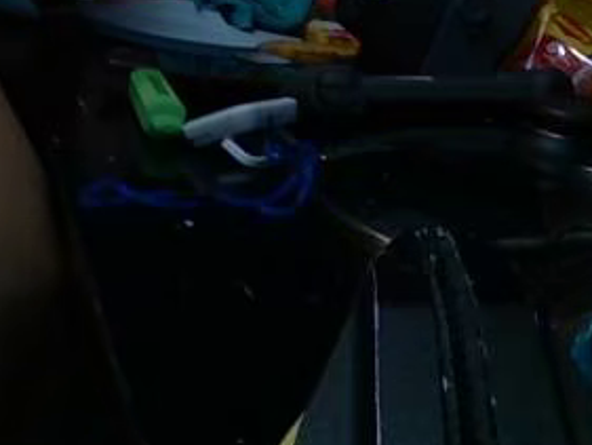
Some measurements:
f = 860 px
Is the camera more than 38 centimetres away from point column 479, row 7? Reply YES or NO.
YES

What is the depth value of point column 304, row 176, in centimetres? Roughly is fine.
42 centimetres

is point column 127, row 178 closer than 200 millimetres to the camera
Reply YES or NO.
NO

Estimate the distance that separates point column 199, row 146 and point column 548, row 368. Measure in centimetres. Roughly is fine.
42 centimetres

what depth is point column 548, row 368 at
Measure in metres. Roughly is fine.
0.08 metres

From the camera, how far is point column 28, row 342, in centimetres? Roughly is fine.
37 centimetres

